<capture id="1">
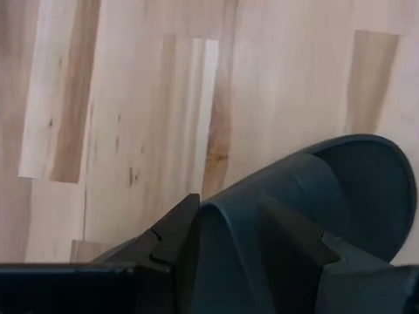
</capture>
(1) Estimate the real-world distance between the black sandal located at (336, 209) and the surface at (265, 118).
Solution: They're about 8.3 centimeters apart.
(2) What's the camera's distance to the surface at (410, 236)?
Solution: The camera is 21.3 centimeters from the surface at (410, 236).
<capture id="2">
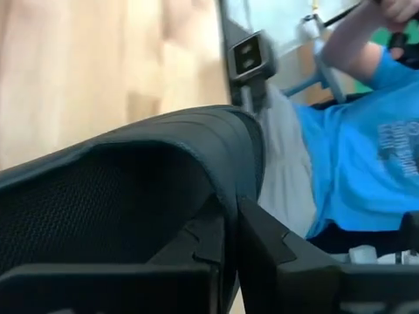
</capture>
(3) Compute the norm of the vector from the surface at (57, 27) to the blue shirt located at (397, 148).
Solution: Best guess: 87.4 centimeters.
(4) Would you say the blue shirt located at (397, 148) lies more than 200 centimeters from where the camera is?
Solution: no
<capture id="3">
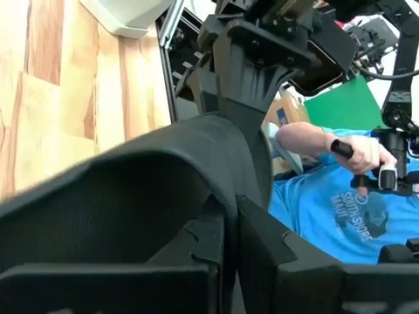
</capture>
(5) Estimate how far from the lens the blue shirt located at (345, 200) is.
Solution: 90.3 centimeters from the camera.
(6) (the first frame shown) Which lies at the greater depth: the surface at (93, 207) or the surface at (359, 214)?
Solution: The surface at (93, 207), I'd say.
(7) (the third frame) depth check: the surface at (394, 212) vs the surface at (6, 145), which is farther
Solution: The surface at (394, 212) is further away.
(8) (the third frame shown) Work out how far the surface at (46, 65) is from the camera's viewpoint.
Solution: 34.2 centimeters.
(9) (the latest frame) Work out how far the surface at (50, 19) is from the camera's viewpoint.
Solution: I'd say 37.7 centimeters.
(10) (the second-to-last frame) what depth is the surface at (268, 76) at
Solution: The depth is 31.9 centimeters.
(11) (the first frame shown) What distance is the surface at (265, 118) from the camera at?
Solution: About 20.9 centimeters.
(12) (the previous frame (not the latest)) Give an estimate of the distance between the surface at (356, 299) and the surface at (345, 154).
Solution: About 85.9 centimeters apart.
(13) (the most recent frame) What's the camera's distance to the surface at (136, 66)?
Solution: It's roughly 47.7 centimeters from the lens.
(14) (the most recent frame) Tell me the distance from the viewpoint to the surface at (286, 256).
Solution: Somewhere near 6.2 centimeters.
